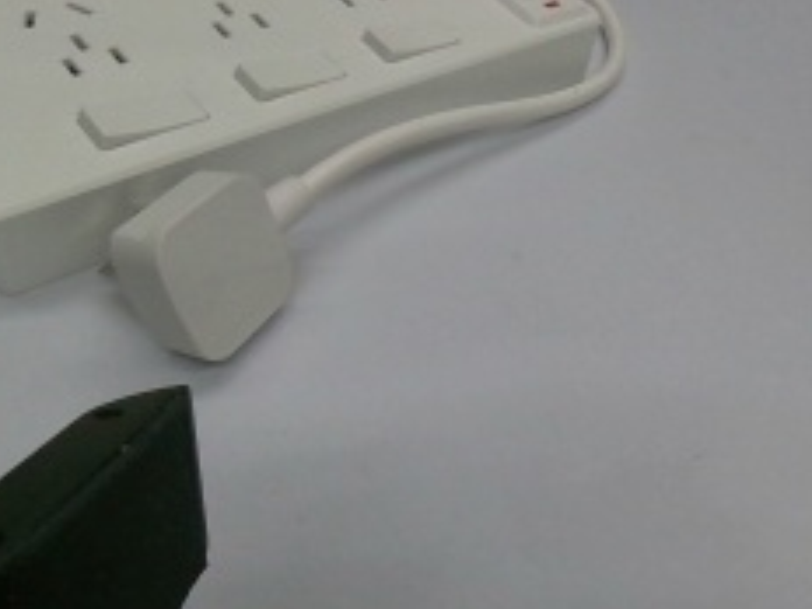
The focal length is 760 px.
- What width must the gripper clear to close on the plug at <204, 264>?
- 1.5in
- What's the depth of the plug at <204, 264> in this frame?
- 6.6in
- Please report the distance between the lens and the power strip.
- 7.5in
